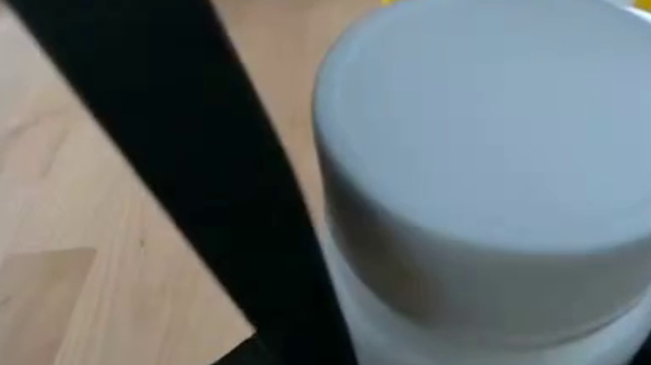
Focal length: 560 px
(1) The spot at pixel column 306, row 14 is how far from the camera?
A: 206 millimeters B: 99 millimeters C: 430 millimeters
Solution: C: 430 millimeters
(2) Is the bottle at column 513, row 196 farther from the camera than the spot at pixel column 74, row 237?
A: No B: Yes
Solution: A: No
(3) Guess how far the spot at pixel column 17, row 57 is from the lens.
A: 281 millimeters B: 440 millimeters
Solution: B: 440 millimeters
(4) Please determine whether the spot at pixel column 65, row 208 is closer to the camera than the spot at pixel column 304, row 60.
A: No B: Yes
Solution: B: Yes
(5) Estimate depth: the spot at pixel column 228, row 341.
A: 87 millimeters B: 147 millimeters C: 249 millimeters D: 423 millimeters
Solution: C: 249 millimeters
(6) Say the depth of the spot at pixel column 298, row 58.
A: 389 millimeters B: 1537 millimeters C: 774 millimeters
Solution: A: 389 millimeters
